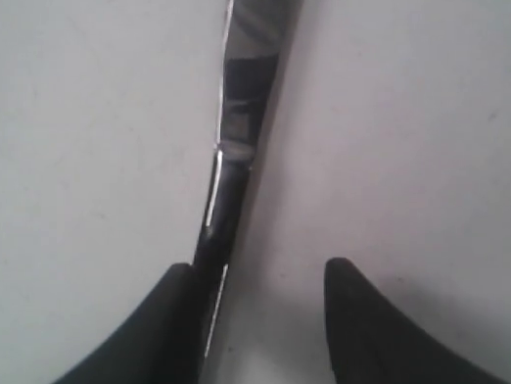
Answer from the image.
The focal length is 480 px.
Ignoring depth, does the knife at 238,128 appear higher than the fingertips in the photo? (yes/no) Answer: yes
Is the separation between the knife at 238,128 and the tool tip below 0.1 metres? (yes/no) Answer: yes
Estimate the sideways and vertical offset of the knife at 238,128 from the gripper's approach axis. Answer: left by 0.003 metres, up by 0.045 metres
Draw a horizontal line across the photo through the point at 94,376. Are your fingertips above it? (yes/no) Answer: yes
